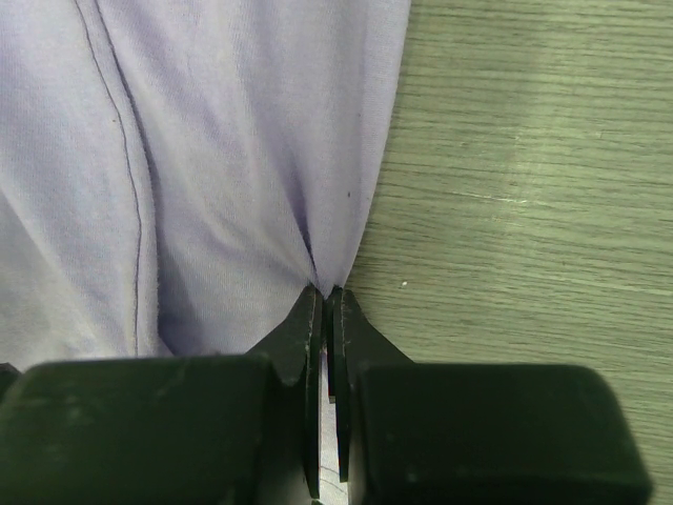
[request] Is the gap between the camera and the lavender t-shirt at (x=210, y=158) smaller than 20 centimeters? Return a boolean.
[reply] True
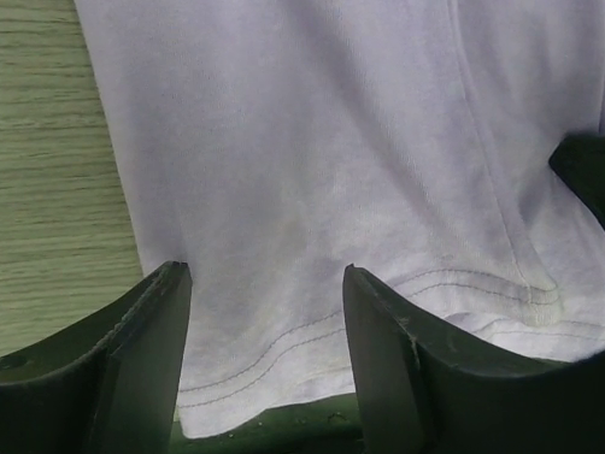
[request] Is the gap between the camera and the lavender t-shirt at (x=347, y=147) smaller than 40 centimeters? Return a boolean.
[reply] True
